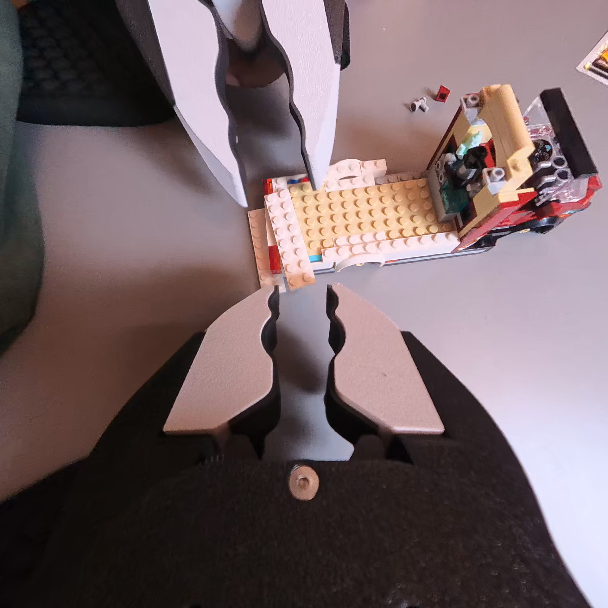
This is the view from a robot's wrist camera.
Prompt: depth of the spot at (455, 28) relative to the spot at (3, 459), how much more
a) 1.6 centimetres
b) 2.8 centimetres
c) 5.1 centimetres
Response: c

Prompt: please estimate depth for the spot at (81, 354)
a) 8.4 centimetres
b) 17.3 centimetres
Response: b

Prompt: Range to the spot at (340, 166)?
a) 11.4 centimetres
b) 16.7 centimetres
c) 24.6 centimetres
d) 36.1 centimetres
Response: b

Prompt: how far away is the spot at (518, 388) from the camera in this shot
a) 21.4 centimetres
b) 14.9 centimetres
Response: b

